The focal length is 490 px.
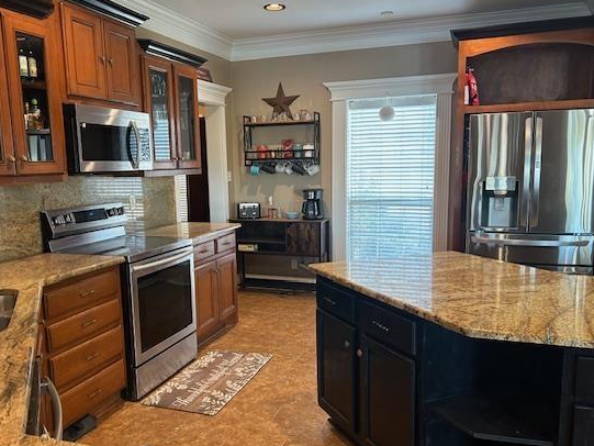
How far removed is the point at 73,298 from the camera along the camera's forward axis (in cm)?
240

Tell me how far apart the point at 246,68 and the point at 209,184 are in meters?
1.33

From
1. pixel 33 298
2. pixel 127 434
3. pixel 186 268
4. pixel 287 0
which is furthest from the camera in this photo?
pixel 287 0

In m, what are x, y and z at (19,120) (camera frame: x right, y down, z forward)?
(-1.40, -0.52, 2.44)

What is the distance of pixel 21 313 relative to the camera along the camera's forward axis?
1705mm

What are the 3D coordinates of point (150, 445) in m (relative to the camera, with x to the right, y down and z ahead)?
(-0.74, 1.13, 2.44)

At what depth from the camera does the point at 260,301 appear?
5.08m

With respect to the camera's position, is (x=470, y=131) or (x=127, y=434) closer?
(x=127, y=434)

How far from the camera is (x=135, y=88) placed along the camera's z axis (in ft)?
11.0

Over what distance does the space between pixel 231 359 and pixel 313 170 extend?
7.86ft

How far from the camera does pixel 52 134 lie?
2.64m

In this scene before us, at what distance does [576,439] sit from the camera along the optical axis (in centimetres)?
157

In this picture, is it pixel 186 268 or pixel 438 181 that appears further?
pixel 438 181

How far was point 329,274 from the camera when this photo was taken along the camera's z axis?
2.37 meters

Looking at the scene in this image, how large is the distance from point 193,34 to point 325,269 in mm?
3198

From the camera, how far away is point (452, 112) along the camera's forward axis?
477cm

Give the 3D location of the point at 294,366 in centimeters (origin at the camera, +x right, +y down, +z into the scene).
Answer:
(-2, 101, 342)

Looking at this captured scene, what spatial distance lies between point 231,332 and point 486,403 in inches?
102

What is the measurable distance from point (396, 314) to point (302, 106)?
12.1ft

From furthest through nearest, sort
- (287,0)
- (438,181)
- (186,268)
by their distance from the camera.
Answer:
(438,181)
(287,0)
(186,268)

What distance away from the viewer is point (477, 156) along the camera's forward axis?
159 inches

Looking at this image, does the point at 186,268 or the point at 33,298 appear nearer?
the point at 33,298

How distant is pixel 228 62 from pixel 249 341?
310 cm
